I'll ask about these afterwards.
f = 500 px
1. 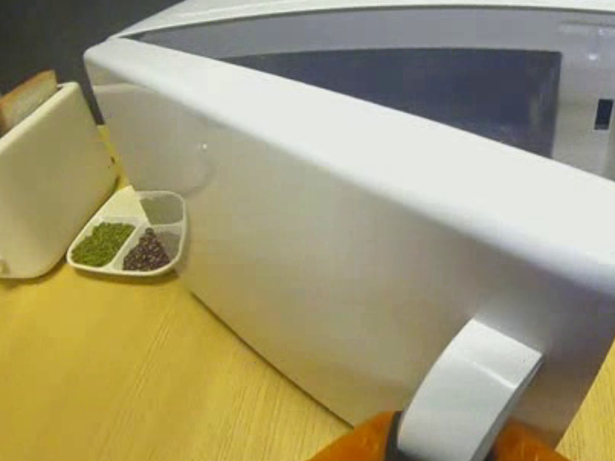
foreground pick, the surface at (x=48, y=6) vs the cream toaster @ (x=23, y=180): The cream toaster @ (x=23, y=180)
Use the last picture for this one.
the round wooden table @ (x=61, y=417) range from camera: 36 cm
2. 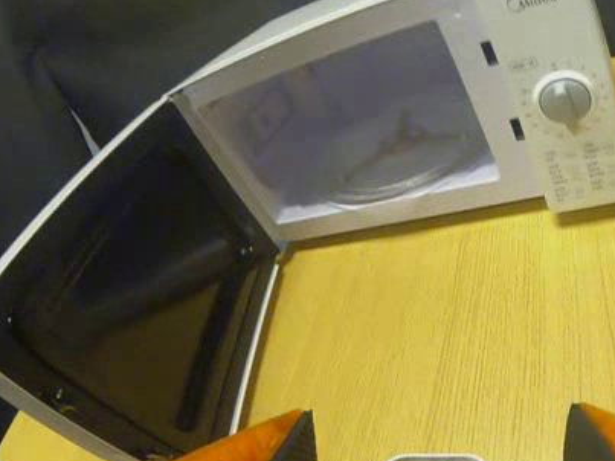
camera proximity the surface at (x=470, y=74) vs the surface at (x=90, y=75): The surface at (x=470, y=74)
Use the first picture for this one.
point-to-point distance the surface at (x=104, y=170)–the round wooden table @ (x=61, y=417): 39 cm
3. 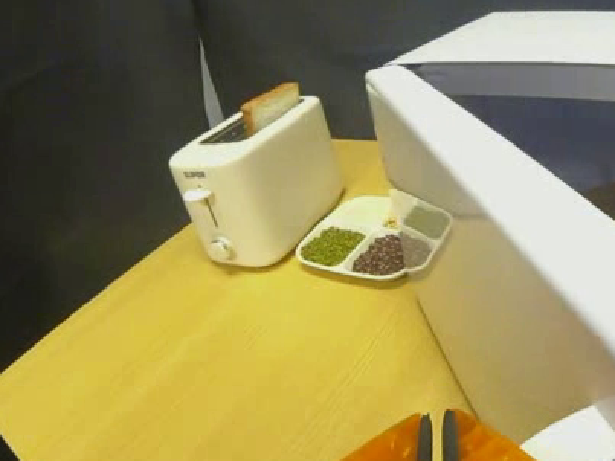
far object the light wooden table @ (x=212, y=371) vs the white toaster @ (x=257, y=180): The white toaster
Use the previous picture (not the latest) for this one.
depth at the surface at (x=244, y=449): 12 cm
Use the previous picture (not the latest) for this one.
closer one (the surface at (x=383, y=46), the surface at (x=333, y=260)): The surface at (x=383, y=46)
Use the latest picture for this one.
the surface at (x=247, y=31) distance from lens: 96 cm
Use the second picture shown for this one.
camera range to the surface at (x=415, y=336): 39 cm
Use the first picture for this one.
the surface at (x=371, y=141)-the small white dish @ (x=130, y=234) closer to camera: The surface at (x=371, y=141)
